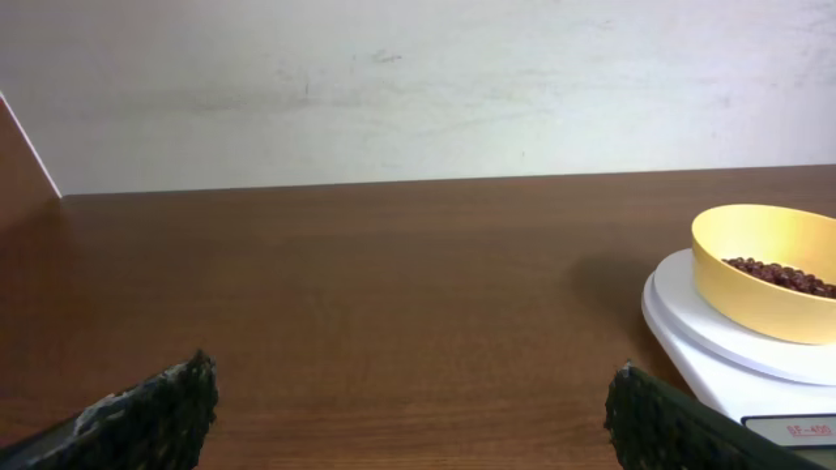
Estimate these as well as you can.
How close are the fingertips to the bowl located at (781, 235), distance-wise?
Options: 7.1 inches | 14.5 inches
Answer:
14.5 inches
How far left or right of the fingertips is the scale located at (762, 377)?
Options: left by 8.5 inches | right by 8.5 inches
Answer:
right by 8.5 inches
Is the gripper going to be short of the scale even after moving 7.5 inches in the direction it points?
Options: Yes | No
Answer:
No
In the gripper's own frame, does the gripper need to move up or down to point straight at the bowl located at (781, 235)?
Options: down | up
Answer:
down
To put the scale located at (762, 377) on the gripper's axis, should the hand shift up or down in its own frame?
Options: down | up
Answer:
down
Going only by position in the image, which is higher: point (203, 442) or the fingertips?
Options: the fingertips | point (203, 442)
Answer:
the fingertips
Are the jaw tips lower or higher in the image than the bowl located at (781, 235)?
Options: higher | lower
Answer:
lower
